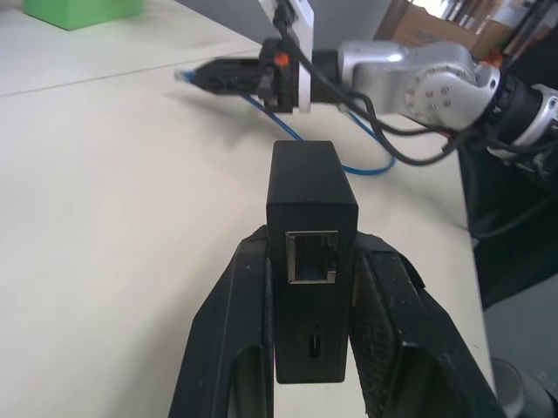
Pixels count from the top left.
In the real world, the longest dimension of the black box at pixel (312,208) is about 71 millimetres.
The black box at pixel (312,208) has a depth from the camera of 74 millimetres.
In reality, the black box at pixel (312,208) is 18 millimetres wide.
